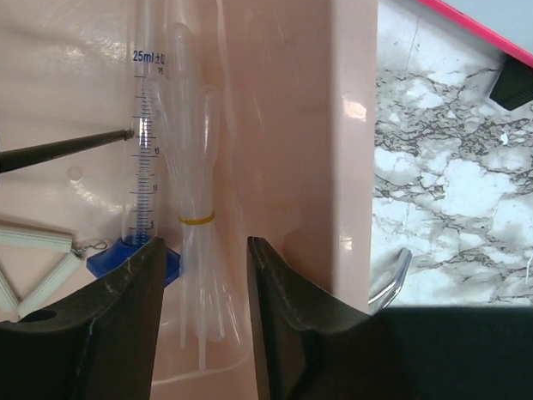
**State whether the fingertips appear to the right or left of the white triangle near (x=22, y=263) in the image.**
right

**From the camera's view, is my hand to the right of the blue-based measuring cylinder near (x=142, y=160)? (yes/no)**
Yes.

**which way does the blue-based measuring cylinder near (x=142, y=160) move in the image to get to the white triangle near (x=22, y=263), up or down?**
down

